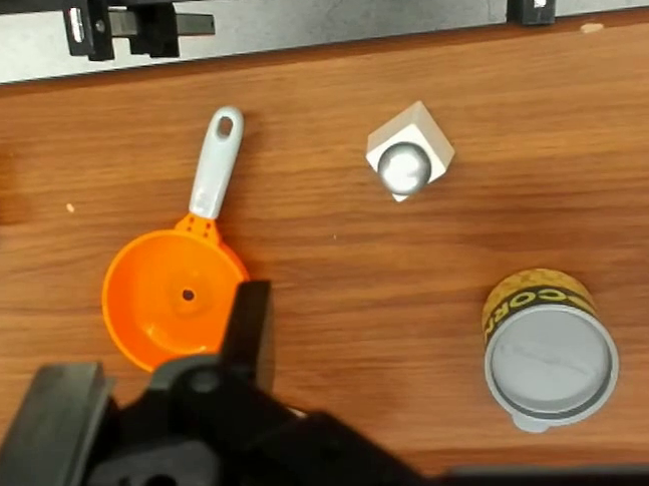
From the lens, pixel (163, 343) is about 0.462 m away.
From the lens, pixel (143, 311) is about 0.462 m away.
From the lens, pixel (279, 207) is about 0.435 m away.
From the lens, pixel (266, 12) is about 1.111 m away.
